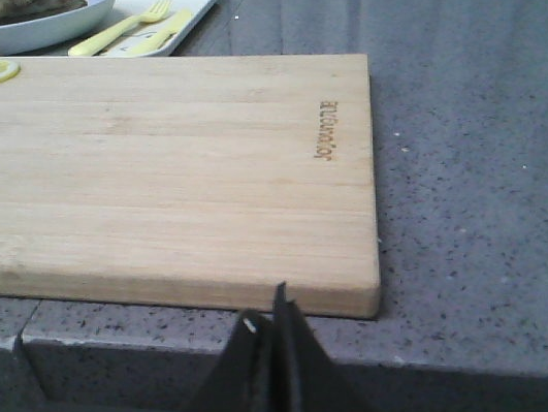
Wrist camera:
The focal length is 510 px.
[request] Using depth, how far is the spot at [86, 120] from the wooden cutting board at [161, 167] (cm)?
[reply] About 8.2 cm.
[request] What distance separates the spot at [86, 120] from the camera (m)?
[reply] About 0.300 m.
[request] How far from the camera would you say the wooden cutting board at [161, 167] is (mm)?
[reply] About 249 mm.
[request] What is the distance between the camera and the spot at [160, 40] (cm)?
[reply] About 45.6 cm.
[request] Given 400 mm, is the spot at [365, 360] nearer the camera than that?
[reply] Yes.
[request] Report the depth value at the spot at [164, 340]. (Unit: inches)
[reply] About 7.1 in.
